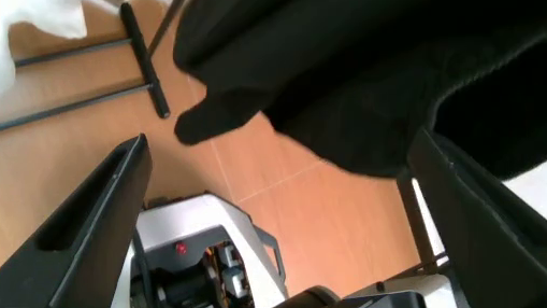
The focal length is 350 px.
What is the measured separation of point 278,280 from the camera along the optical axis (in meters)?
1.086

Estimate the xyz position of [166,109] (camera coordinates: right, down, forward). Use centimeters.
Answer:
(-36.2, -15.0, 117.2)

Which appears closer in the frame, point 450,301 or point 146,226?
point 450,301

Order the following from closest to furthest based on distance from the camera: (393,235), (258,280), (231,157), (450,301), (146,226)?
(450,301) < (146,226) < (258,280) < (231,157) < (393,235)

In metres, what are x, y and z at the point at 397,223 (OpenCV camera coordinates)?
(0.584, 0.328, 1.673)

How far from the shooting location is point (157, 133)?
1178 millimetres

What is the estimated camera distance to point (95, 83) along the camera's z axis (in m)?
1.099

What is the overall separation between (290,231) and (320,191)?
0.215m

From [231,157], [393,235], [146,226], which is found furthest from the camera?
[393,235]

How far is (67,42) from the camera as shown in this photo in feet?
3.518

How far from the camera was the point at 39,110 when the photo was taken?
101.8 cm

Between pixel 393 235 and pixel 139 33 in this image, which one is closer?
pixel 139 33

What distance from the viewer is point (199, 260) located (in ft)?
3.228

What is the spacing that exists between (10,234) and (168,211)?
0.480 metres

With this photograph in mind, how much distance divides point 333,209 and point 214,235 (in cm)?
65.6

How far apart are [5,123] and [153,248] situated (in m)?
0.570

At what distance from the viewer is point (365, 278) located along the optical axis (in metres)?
1.562

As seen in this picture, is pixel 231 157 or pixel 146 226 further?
pixel 231 157

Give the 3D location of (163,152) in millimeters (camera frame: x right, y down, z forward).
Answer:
(-373, -5, 1183)

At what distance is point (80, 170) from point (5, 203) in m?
0.214

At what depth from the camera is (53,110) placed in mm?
1034

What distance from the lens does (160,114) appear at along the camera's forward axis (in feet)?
3.851

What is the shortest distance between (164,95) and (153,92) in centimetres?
4.9
